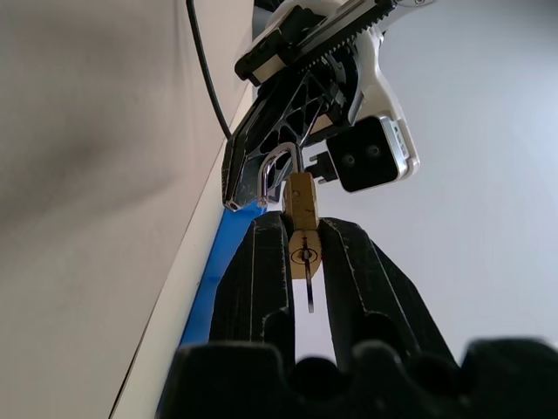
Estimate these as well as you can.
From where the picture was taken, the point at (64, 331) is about 0.187m away.
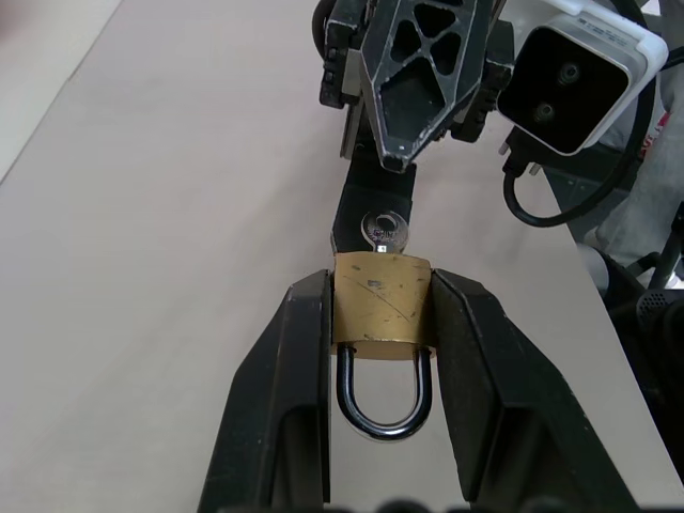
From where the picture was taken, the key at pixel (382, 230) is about 0.115m away.
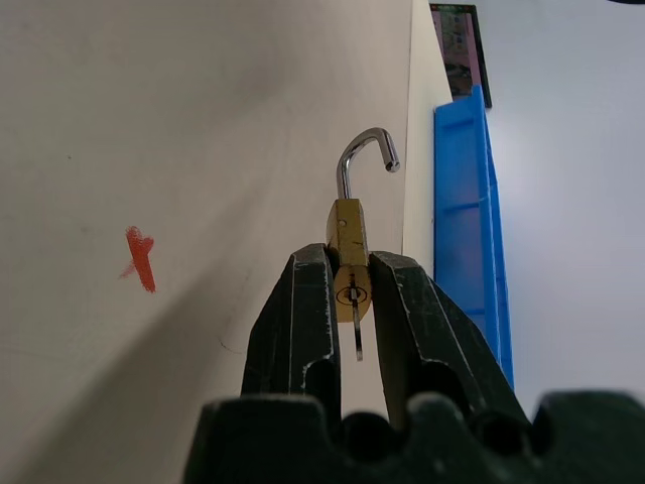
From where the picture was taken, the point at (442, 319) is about 0.069m away.
